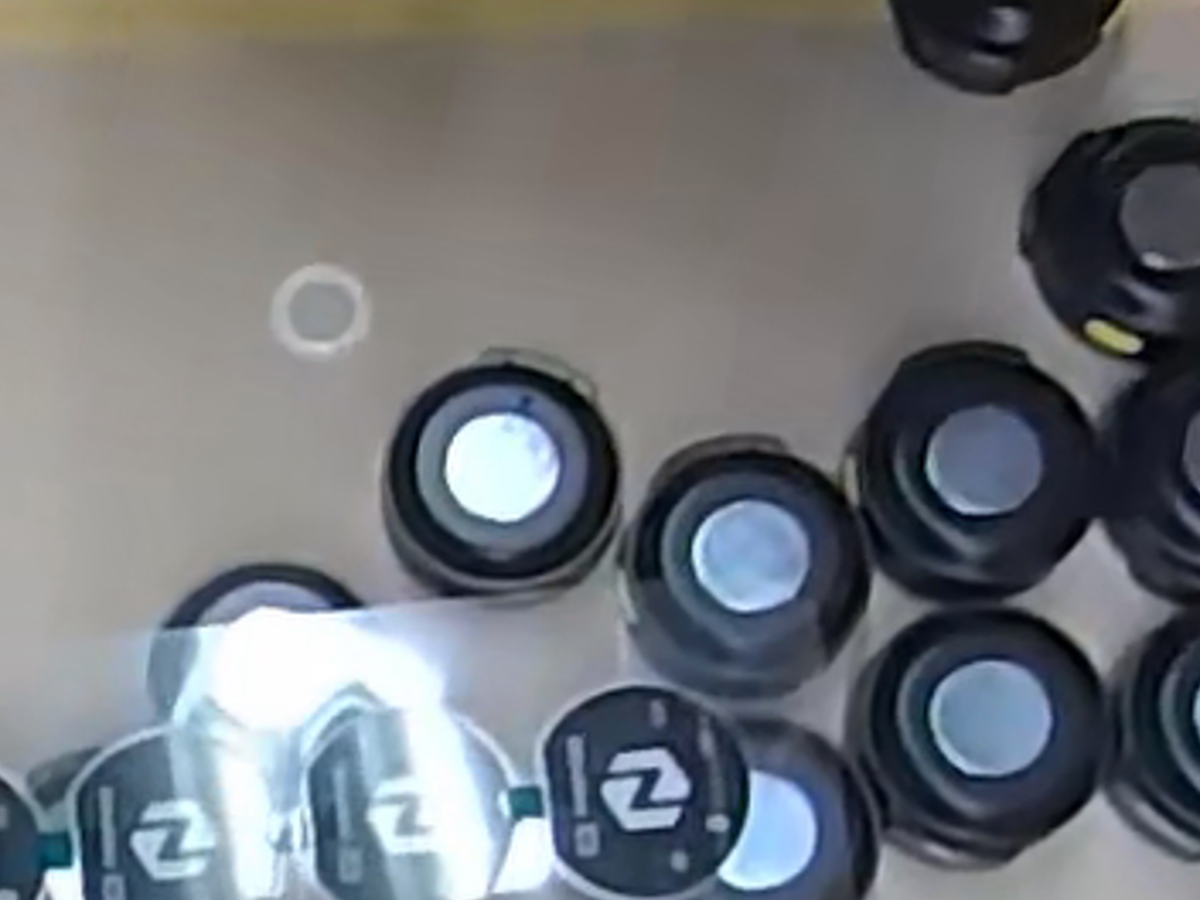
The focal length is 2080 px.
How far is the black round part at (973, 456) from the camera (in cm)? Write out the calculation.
Opposite edges: (970, 342), (970, 600)
Actual size: about 3.1 cm
Apparent size = 600 - 342 = 258 px
Distance = focal length * actual size / apparent size = 2080 * 3.1 / 258 = 25.0 cm
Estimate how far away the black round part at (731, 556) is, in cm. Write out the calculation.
Opposite edges: (747, 439), (747, 703)
Actual size: about 3.2 cm
Apparent size = 703 - 439 = 264 px
Distance = focal length * actual size / apparent size = 2080 * 3.2 / 264 = 25.2 cm
